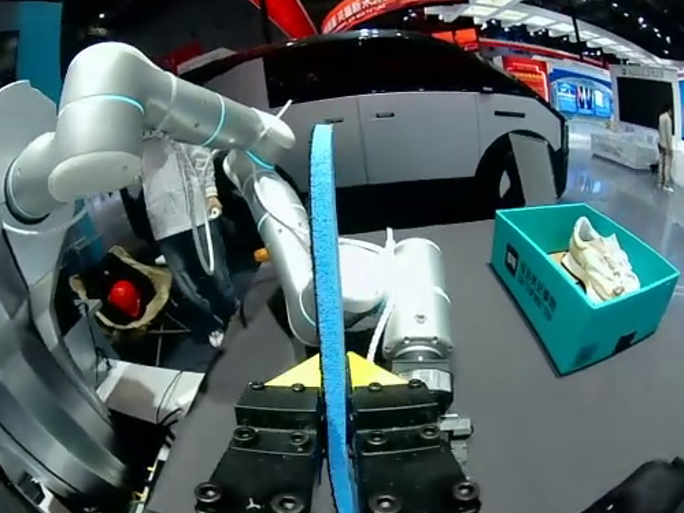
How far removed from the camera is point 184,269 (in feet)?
4.989

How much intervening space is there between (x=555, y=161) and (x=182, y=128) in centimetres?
316.3

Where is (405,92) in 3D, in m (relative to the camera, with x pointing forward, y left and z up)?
(2.123, -0.535, 1.370)

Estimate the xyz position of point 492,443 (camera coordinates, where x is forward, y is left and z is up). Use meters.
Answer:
(0.289, -0.201, -0.250)

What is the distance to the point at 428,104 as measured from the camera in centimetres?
215.3

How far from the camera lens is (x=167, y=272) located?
1805mm

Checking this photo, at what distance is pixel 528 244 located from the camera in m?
0.457

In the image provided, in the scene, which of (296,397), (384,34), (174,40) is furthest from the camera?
(174,40)

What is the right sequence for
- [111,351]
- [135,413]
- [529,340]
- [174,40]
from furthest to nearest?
[174,40] > [111,351] > [135,413] > [529,340]

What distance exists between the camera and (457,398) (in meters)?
0.371

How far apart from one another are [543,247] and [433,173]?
2.018 m

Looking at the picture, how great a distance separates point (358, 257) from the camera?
0.412m

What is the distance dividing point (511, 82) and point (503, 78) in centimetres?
9.1

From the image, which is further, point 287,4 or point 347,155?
point 287,4

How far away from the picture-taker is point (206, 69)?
2.166m

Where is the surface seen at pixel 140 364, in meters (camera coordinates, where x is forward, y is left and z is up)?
(1.472, 1.311, -0.715)

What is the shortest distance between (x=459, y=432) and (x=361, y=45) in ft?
8.646

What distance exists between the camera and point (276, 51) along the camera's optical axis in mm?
2061

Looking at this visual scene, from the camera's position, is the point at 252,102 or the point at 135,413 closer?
the point at 135,413

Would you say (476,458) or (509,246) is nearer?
(476,458)

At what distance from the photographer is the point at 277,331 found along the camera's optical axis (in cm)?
57.4

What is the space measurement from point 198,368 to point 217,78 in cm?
244.9

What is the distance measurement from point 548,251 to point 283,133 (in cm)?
72.2
